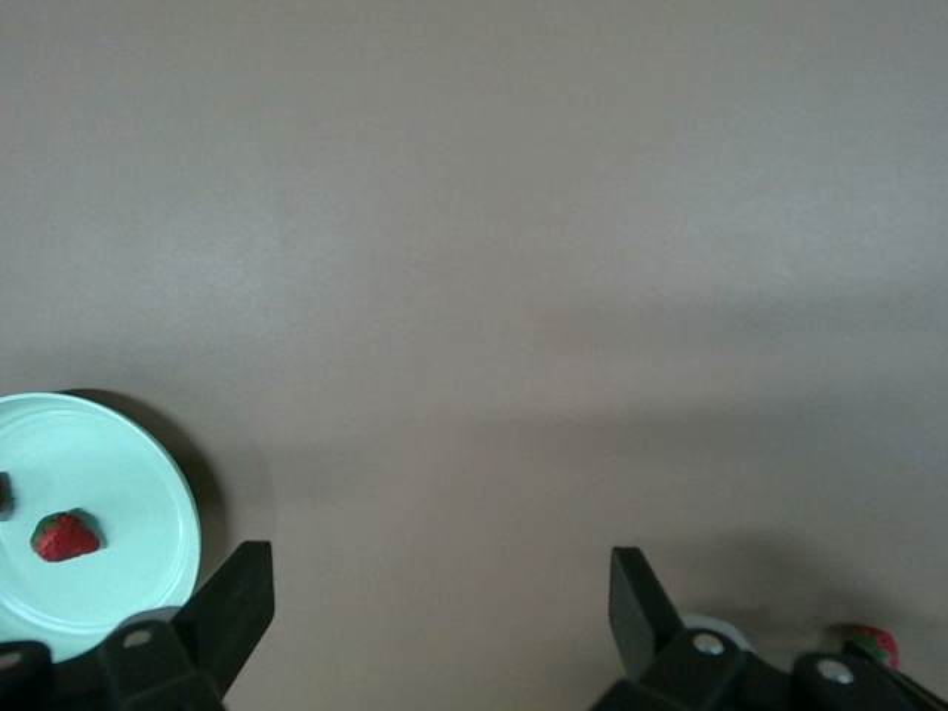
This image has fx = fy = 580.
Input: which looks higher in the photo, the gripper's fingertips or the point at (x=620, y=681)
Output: The gripper's fingertips.
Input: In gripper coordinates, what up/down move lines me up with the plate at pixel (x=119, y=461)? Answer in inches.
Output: Down by 1.1in.
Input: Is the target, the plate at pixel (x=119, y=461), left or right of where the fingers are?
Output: Left.
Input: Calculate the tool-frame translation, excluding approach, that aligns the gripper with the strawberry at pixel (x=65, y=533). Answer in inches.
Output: Left by 10.6in / down by 2.9in.
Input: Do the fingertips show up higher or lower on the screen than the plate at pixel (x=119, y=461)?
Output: Lower.
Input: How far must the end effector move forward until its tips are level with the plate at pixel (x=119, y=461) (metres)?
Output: 0.232m.
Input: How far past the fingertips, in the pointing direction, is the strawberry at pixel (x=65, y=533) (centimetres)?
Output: 21.3cm.
